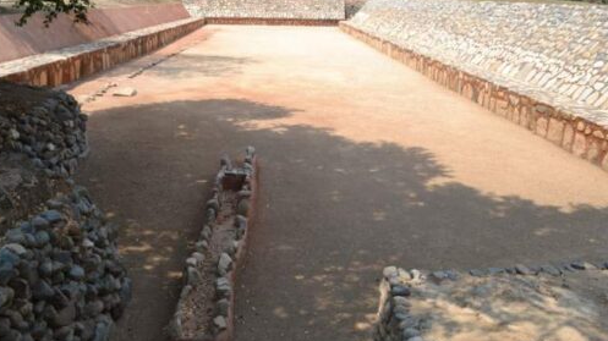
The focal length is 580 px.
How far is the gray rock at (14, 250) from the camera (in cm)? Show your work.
Edges: (5, 244), (27, 256)
Physical size ≈ 14.4 cm
Size in pixels = sqrt((27 - 5)^2 + (256 - 244)^2) = 25 px
Depth = focal length * physical size / size in pixels = 580 * 14.4 / 25 = 334.1 cm
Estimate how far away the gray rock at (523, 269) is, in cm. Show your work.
Edges: (514, 268), (534, 272)
Physical size ≈ 16.8 cm
Size in pixels = sqrt((534 - 514)^2 + (272 - 268)^2) = 20 px
Depth = focal length * physical size / size in pixels = 580 * 16.8 / 20 = 487.2 cm
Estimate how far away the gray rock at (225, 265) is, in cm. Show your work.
Edges: (227, 253), (221, 275)
Physical size ≈ 20.4 cm
Size in pixels = sqrt((227 - 221)^2 + (275 - 253)^2) = 23 px
Depth = focal length * physical size / size in pixels = 580 * 20.4 / 23 = 514.4 cm
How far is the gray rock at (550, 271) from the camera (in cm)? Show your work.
Edges: (540, 267), (561, 272)
Physical size ≈ 17.5 cm
Size in pixels = sqrt((561 - 540)^2 + (272 - 267)^2) = 22 px
Depth = focal length * physical size / size in pixels = 580 * 17.5 / 22 = 461.4 cm
